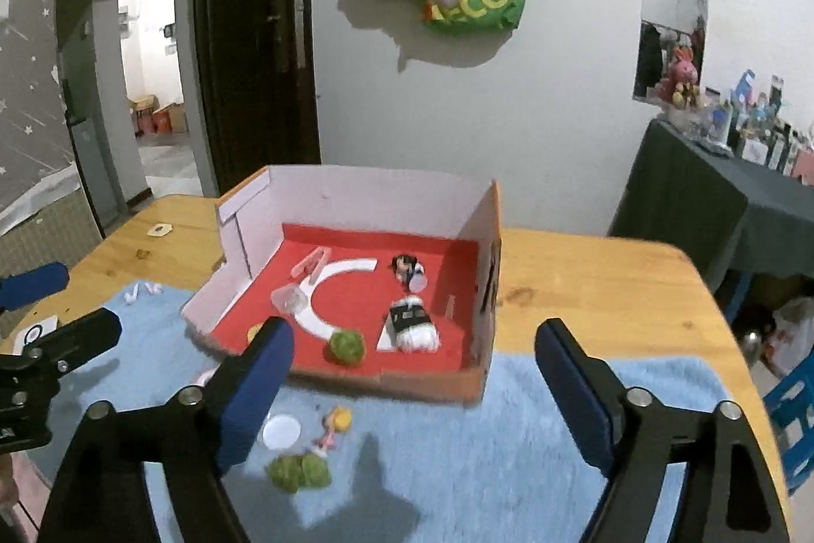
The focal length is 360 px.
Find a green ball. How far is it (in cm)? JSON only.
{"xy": [346, 345], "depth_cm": 27.6}
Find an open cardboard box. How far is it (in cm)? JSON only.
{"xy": [358, 196], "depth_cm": 41.1}
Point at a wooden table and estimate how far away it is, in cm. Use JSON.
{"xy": [618, 286], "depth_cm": 38.4}
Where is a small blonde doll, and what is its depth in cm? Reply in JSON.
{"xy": [334, 425], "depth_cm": 23.4}
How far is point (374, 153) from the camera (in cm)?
136.8
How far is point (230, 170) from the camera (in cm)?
140.6
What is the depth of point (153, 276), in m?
0.399
